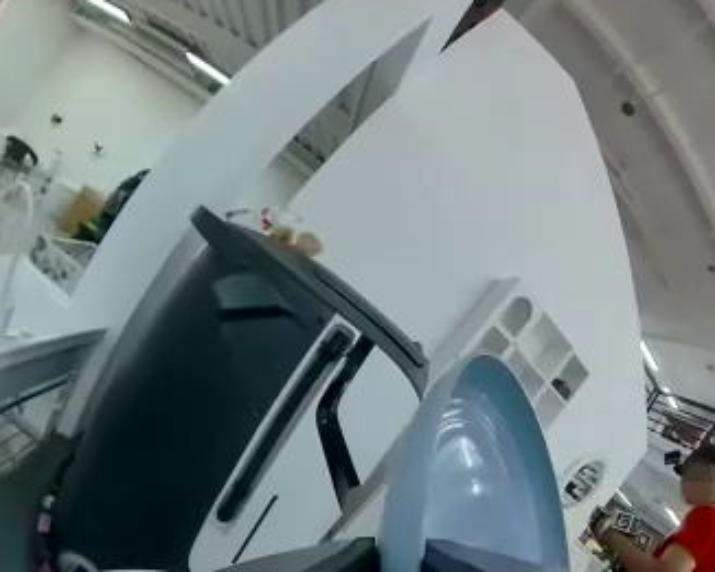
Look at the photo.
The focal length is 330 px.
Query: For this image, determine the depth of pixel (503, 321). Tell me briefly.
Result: The depth of pixel (503, 321) is 196.2 cm.
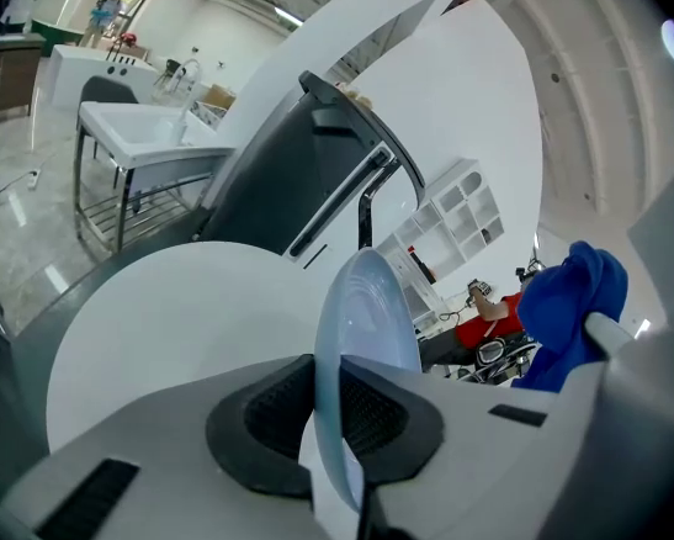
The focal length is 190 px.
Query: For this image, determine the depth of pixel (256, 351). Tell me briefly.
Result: The depth of pixel (256, 351) is 21.1 cm.
